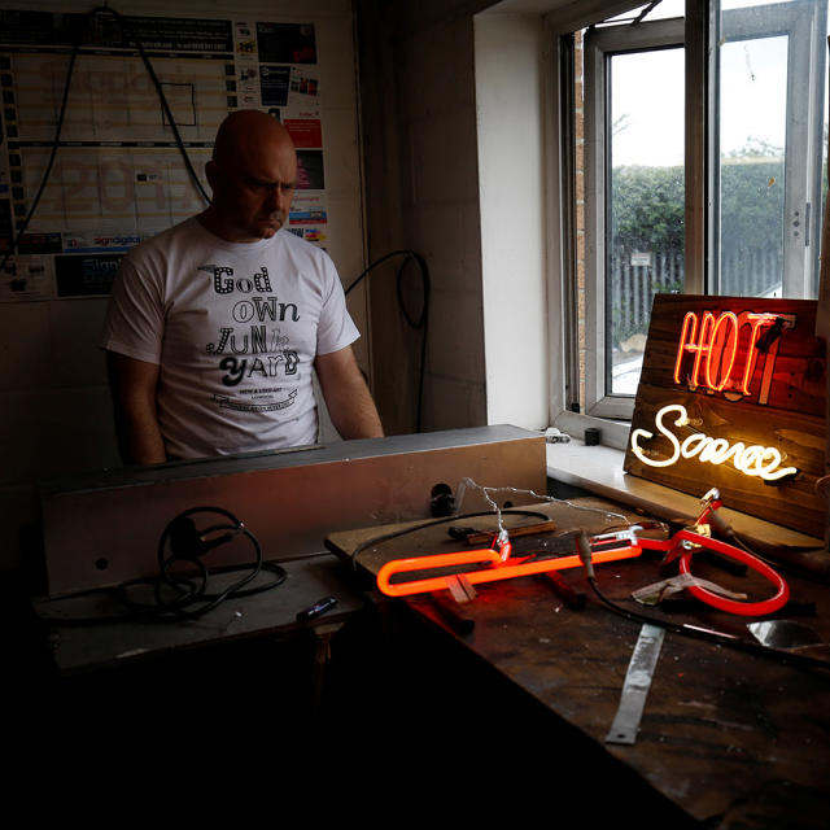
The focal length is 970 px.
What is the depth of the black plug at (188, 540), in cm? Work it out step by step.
Endpoints: (186, 515), (186, 559)
Actual span ≈ 8.5 cm
Span in the image = 559 − 515 = 44 px
Depth = focal length × actual span / span in the image = 970 × 8.5 / 44 = 187.4 cm
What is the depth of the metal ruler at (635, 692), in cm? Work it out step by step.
Endpoints: (655, 627), (619, 744)
Actual span ≈ 16.6 cm
Span in the image = √((655 − 619)² + (744 − 627)²) = 122 px
Depth = focal length × actual span / span in the image = 970 × 16.6 / 122 = 132.0 cm
